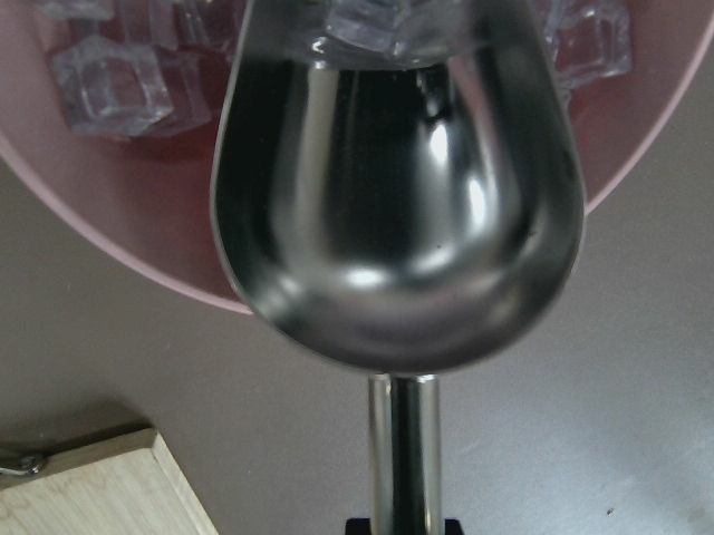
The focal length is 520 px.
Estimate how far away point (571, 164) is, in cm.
14.1
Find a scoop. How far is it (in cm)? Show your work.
Pixel: (397, 211)
Edges: (225, 267), (570, 267)
Size in pixels = 570 - 225 = 345 px
Real size: about 8.8 cm
Distance = focal length * real size / size in pixels = 520 * 8.8 / 345 = 13.3 cm
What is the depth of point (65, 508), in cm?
28.0
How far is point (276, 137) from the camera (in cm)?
13.5
